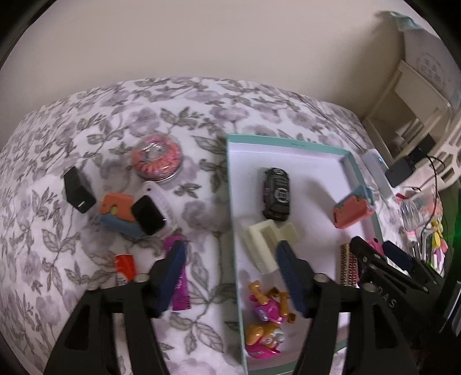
1. Splitting the picture with one vertical line so the black charger and the black toy car land on different sides, which side gets the black toy car: left or right?
Right.
2. If the aim is to nudge the black charger so it ends up further from the black toy car, should the gripper contact the black charger on its left or right side from the camera's perspective?
Right.
3. Which way should a wrist camera swing, right or left, to re-center its view from the pink puppy toy to the smartwatch?
Left.
4. After rotating the picture a whole turn, is the orange tube on the right or left of the pink puppy toy?
Left.
